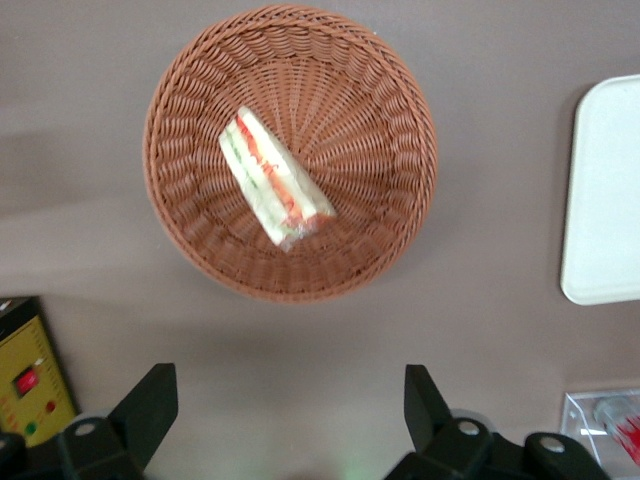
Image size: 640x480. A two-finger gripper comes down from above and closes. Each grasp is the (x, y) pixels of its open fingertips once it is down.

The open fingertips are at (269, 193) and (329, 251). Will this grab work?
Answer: No

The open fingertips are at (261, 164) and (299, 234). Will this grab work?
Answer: No

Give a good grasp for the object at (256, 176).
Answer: [[247, 226], [313, 167]]

